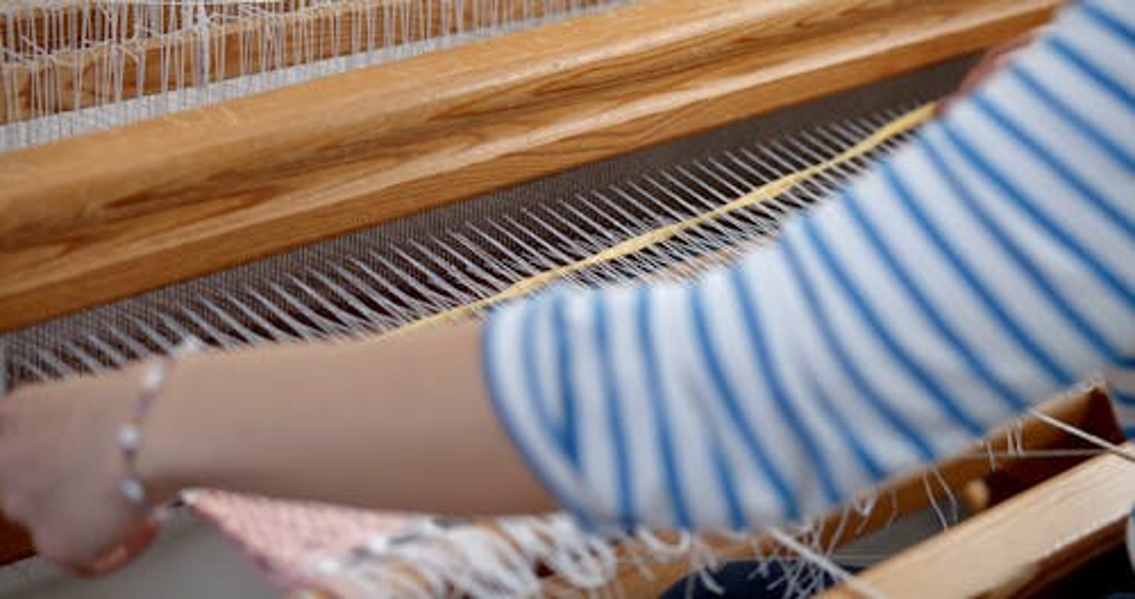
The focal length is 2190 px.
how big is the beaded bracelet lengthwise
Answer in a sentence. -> I make the beaded bracelet about 2.6 in.
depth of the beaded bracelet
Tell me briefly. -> Depth: 32.8 in.
